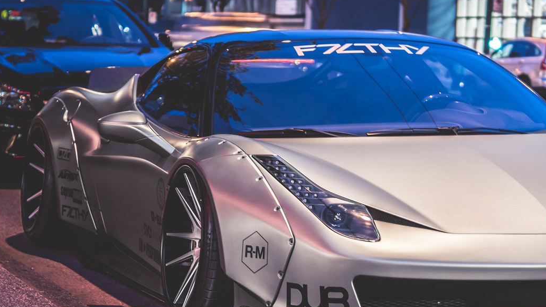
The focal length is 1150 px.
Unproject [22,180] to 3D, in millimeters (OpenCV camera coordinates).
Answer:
(-1528, 167, 7114)

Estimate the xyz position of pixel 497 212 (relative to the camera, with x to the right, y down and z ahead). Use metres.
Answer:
(0.81, 0.21, 4.12)

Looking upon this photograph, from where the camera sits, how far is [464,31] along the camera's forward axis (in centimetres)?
4792

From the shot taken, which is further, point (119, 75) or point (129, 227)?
point (119, 75)

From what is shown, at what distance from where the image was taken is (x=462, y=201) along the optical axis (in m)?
4.17

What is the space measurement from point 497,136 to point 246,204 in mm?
1217

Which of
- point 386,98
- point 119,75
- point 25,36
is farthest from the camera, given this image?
point 25,36

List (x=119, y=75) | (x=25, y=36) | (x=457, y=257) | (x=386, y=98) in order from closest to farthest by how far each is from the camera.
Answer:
1. (x=457, y=257)
2. (x=386, y=98)
3. (x=119, y=75)
4. (x=25, y=36)

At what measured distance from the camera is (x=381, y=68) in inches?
213

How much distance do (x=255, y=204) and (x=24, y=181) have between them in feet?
10.5

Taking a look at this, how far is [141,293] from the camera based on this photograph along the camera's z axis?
17.4 feet

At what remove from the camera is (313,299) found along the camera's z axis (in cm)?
404

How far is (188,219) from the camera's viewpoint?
4.76 m

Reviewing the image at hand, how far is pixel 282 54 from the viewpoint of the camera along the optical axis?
17.8 ft

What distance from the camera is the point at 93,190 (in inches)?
238

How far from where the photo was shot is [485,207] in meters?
4.15

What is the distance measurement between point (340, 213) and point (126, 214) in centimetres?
179

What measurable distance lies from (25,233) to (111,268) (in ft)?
5.29

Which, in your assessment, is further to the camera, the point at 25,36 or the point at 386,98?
the point at 25,36

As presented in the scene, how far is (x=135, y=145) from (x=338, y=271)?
187 centimetres

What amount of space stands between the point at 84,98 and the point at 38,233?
0.90 meters

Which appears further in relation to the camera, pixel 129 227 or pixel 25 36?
pixel 25 36

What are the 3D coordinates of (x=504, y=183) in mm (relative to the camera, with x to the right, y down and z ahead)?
(874, 114, 4312)
